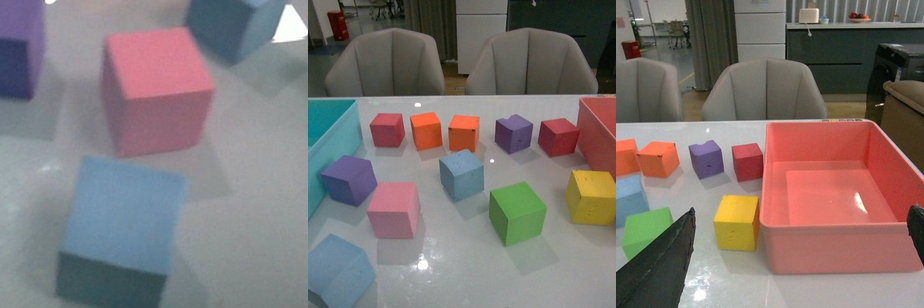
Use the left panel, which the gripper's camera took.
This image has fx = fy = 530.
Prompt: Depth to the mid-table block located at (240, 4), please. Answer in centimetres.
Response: Roughly 40.4 centimetres from the viewpoint.

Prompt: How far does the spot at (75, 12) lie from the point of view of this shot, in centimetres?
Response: Approximately 46.7 centimetres.

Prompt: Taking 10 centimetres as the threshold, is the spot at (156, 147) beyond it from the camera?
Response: yep

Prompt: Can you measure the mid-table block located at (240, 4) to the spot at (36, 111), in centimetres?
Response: About 17.4 centimetres.

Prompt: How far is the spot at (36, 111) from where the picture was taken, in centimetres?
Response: Estimated at 38.7 centimetres.

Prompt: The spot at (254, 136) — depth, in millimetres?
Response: The camera is 400 millimetres from the spot at (254, 136).

